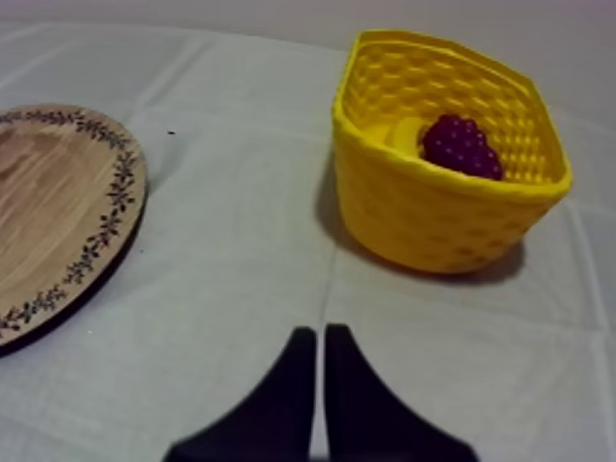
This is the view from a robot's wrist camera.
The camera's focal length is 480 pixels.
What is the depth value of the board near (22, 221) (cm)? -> about 34.6 centimetres
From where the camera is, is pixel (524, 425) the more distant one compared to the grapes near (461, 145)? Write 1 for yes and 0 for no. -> 0
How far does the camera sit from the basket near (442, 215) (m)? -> about 0.300 metres
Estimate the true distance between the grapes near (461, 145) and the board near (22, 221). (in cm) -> about 38.3 centimetres
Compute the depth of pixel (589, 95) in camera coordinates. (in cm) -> about 58.5 centimetres
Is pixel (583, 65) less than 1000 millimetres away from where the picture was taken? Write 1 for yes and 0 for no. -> 1
